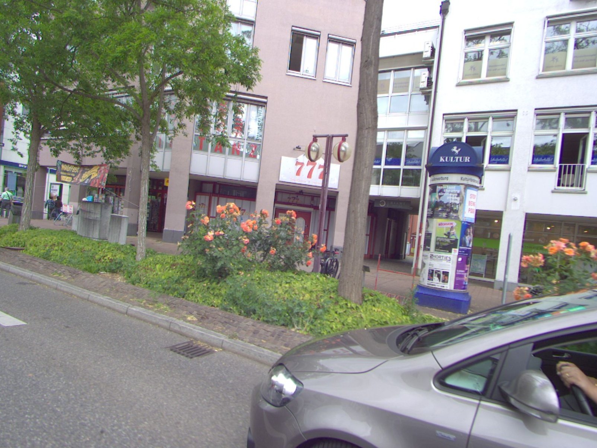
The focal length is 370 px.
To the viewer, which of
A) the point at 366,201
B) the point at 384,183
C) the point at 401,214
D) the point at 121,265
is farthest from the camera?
the point at 401,214

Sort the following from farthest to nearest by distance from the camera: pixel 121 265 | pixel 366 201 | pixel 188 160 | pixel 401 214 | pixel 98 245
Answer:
pixel 401 214, pixel 188 160, pixel 98 245, pixel 121 265, pixel 366 201

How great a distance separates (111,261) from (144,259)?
816 mm

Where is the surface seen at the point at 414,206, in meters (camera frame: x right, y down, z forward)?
(6.82, -0.97, 21.99)

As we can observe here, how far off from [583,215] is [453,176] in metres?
7.56

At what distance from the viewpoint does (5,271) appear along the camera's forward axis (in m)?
7.52

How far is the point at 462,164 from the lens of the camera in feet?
30.7

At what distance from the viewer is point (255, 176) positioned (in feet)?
59.1

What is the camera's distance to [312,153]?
32.8 ft

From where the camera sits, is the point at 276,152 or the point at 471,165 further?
the point at 276,152

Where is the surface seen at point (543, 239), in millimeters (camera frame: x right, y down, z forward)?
(13237, 812, 20366)

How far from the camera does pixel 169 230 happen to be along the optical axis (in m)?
17.1

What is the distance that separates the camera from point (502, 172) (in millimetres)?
14900

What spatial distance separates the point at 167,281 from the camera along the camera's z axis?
6610 millimetres

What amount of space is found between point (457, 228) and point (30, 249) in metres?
10.7

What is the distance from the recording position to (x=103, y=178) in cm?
959

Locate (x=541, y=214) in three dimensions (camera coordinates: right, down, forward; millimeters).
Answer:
(9153, -353, 14205)

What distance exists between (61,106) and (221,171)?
842 centimetres

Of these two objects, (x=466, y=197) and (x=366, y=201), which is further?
(x=466, y=197)

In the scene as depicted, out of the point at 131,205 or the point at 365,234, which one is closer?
the point at 365,234

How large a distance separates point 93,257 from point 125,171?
13.4 m

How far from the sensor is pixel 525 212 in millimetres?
14358

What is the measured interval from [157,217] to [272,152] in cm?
929
